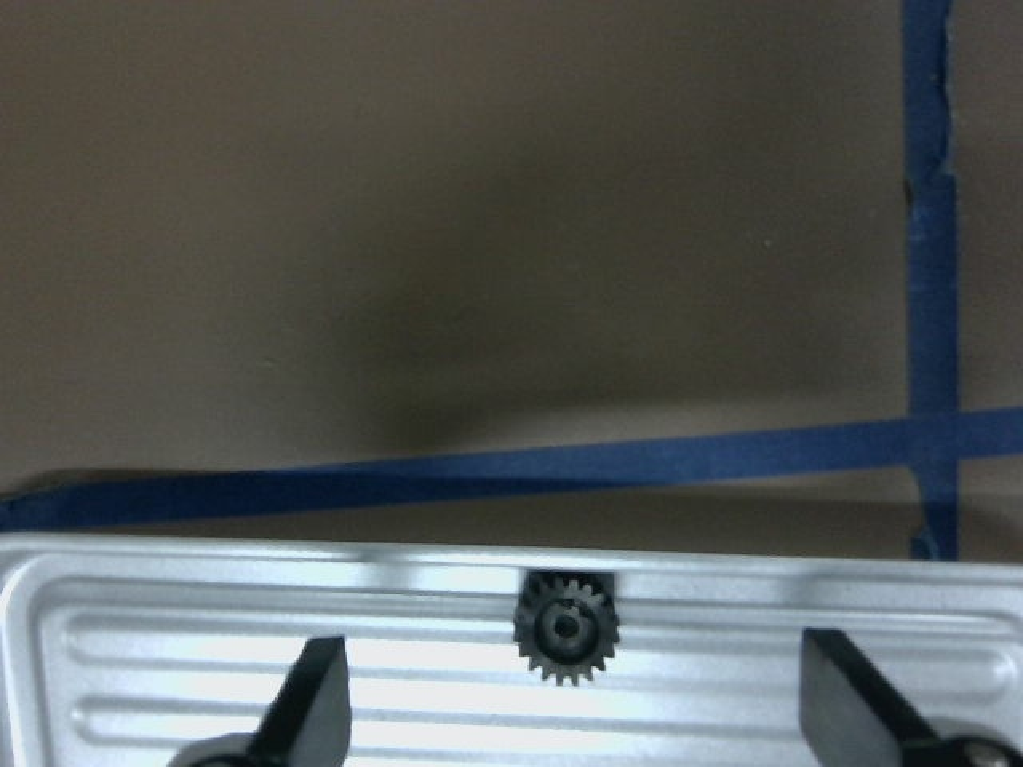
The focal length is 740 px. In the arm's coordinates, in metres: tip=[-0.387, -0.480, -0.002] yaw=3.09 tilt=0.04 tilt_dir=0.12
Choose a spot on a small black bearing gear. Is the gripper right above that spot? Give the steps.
Small black bearing gear: pixel (566, 622)
Where the gripper would land: (569, 651)
Error right in the picture: about -0.001 m
Error up in the picture: about 0.010 m
Picture right, in the arm's axes = (cos(yaw), sin(yaw)) = (cos(3.09), sin(3.09)) = (-0.999, 0.052)
Picture up, in the arm's axes = (-sin(yaw), cos(yaw)) = (-0.052, -0.999)
Move = error right * picture right + error up * picture up = -0.001 * (-0.999, 0.052) + 0.010 * (-0.052, -0.999) = (0.000, -0.010) m
Target = tip + move = (-0.387, -0.480) + (0.000, -0.010) = (-0.387, -0.490) m
Distance to move = sqrt(0.000^2 + (-0.010)^2) = 0.010 m
Lined up (within 0.02 m)? 0.010 < 0.02, so yes
